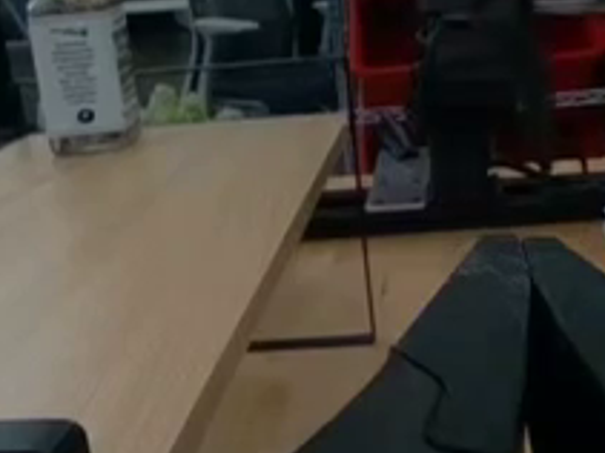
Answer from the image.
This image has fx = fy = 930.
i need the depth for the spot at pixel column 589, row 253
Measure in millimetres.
672 mm.
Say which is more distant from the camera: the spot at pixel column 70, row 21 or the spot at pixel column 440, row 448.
The spot at pixel column 70, row 21.
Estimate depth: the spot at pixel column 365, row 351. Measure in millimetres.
580 mm.
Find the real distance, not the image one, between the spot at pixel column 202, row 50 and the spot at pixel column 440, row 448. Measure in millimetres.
3584 mm.
